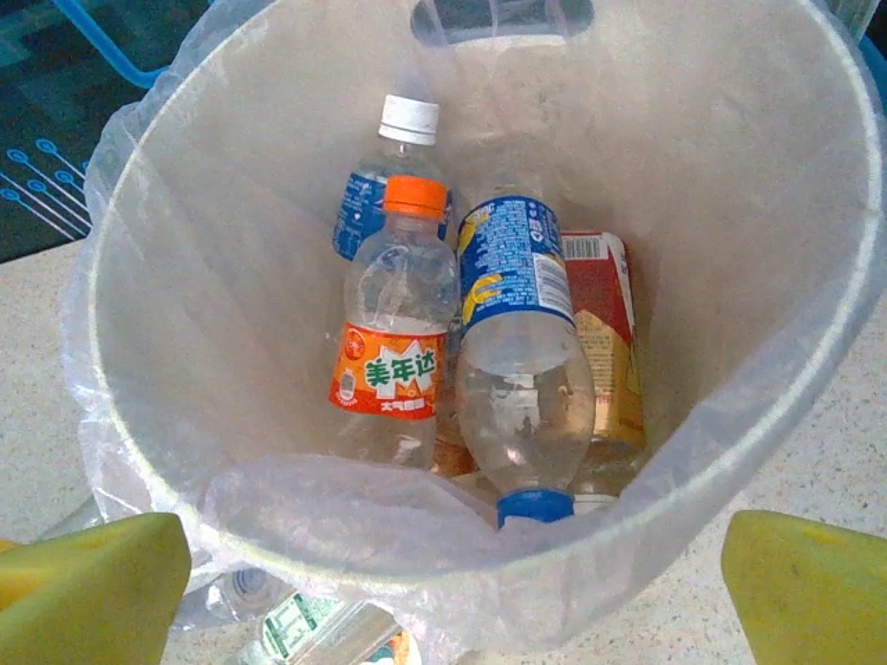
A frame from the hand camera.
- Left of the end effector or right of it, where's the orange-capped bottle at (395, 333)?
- left
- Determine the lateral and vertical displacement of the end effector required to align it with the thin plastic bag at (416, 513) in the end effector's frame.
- left 1.0 cm / down 3.7 cm
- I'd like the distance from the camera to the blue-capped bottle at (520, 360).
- 24.0 cm
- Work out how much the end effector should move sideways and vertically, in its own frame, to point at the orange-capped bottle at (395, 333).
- left 2.6 cm / down 3.9 cm
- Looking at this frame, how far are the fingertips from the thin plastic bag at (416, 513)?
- 5.8 cm
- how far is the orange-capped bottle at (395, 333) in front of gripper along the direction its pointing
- 16.1 cm
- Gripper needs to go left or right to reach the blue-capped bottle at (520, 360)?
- right
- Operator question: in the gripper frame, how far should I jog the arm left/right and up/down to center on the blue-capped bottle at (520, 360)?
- right 3.1 cm / down 4.3 cm
